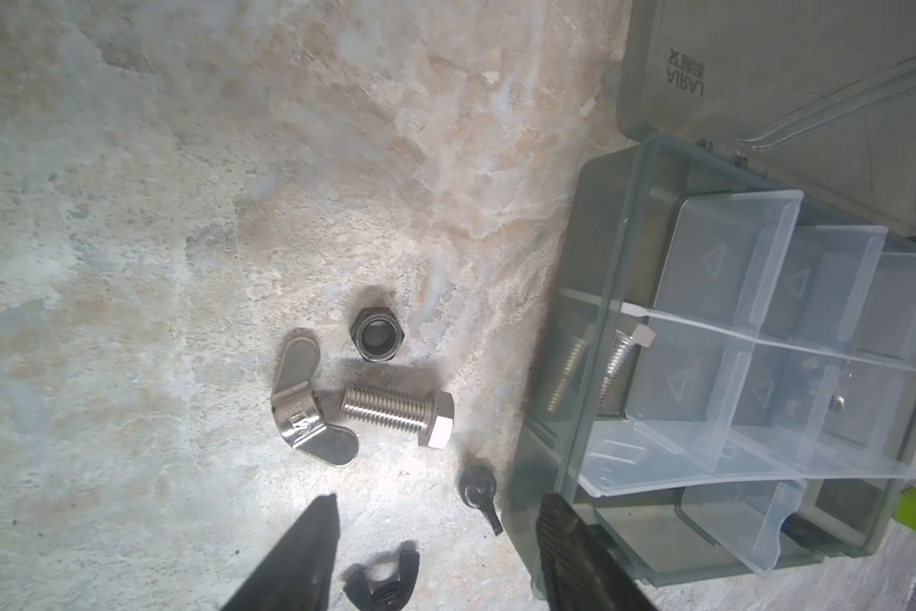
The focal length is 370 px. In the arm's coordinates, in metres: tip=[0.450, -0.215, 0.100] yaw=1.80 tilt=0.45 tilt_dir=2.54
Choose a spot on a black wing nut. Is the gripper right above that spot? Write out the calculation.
Black wing nut: at (478, 489)
Where the gripper would land: (377, 392)
Error right in the image ~ 0.054 m
Error up in the image ~ -0.062 m
Image right, in the arm's axes = (cos(yaw), sin(yaw)) = (cos(1.80), sin(1.80)) = (-0.227, 0.974)
Image up, in the arm's axes = (-sin(yaw), cos(yaw)) = (-0.974, -0.227)
Move = error right * image right + error up * image up = 0.054 * (-0.227, 0.974) + (-0.062) * (-0.974, -0.227) = (0.048, 0.067) m
Target = tip + move = (0.450, -0.215) + (0.048, 0.067) = (0.498, -0.148) m
Distance to move = sqrt(0.048**2 + 0.067**2) = 0.082 m
Lined up (within 0.02 m)? 0.082 >= 0.02, so no
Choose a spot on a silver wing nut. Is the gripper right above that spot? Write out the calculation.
Silver wing nut: at (302, 400)
Where the gripper would land: (377, 392)
Error right in the image ~ -0.031 m
Error up in the image ~ 0.003 m
Image right, in the arm's axes = (cos(yaw), sin(yaw)) = (cos(1.80), sin(1.80)) = (-0.227, 0.974)
Image up, in the arm's axes = (-sin(yaw), cos(yaw)) = (-0.974, -0.227)
Move = error right * image right + error up * image up = -0.031 * (-0.227, 0.974) + 0.003 * (-0.974, -0.227) = (0.004, -0.031) m
Target = tip + move = (0.450, -0.215) + (0.004, -0.031) = (0.454, -0.246) m
Distance to move = sqrt(0.004**2 + (-0.031)**2) = 0.031 m
Lined up (within 0.02 m)? 0.031 >= 0.02, so no
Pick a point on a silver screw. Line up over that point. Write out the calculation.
Silver screw: at (396, 413)
Where the gripper would land: (377, 392)
Error right in the image ~ 0.007 m
Error up in the image ~ -0.009 m
Image right, in the arm's axes = (cos(yaw), sin(yaw)) = (cos(1.80), sin(1.80)) = (-0.227, 0.974)
Image up, in the arm's axes = (-sin(yaw), cos(yaw)) = (-0.974, -0.227)
Move = error right * image right + error up * image up = 0.007 * (-0.227, 0.974) + (-0.009) * (-0.974, -0.227) = (0.007, 0.009) m
Target = tip + move = (0.450, -0.215) + (0.007, 0.009) = (0.457, -0.206) m
Distance to move = sqrt(0.007**2 + 0.009**2) = 0.011 m
Lined up to begin with (within 0.02 m)? 0.011 < 0.02, so yes
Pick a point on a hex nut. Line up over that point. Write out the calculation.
Hex nut: at (375, 335)
Where the gripper would land: (377, 392)
Error right in the image ~ 0.001 m
Error up in the image ~ 0.022 m
Image right, in the arm's axes = (cos(yaw), sin(yaw)) = (cos(1.80), sin(1.80)) = (-0.227, 0.974)
Image up, in the arm's axes = (-sin(yaw), cos(yaw)) = (-0.974, -0.227)
Move = error right * image right + error up * image up = 0.001 * (-0.227, 0.974) + 0.022 * (-0.974, -0.227) = (-0.022, -0.004) m
Target = tip + move = (0.450, -0.215) + (-0.022, -0.004) = (0.428, -0.219) m
Distance to move = sqrt((-0.022)**2 + (-0.004)**2) = 0.022 m
Lined up to begin with (within 0.02 m)? 0.022 >= 0.02, so no
